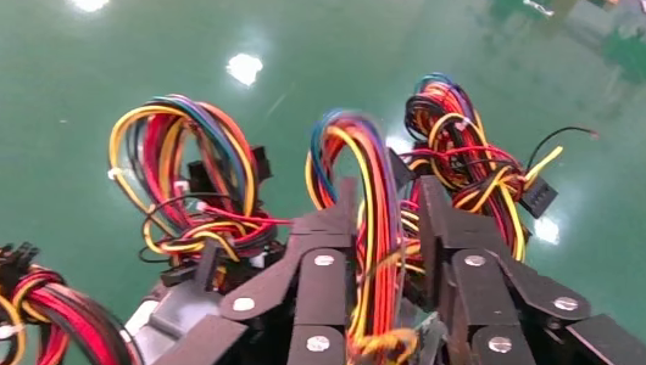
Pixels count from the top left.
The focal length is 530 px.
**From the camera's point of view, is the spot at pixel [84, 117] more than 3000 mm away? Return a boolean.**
False

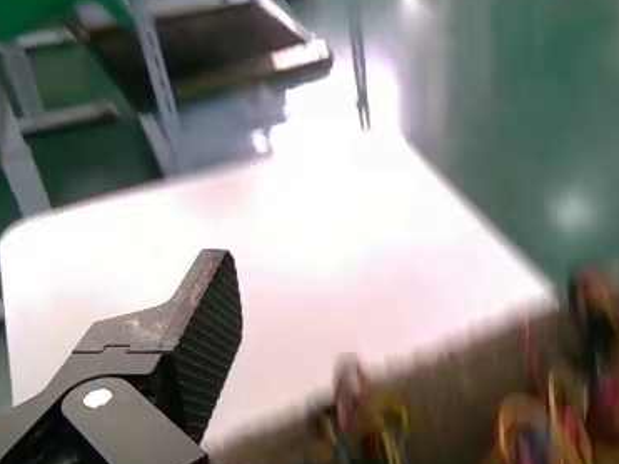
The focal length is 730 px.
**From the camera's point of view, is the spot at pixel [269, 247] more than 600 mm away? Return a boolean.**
True

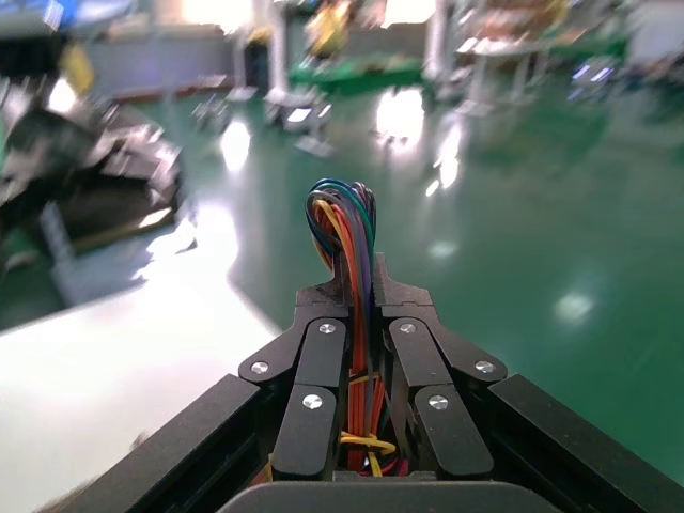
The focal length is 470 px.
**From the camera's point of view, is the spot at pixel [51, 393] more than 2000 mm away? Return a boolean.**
False

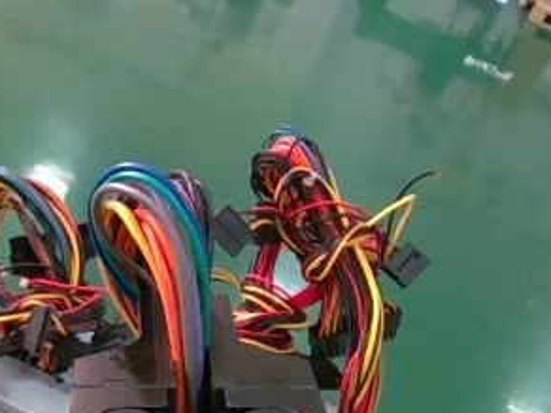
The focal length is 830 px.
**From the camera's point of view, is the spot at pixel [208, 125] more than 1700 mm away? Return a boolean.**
True

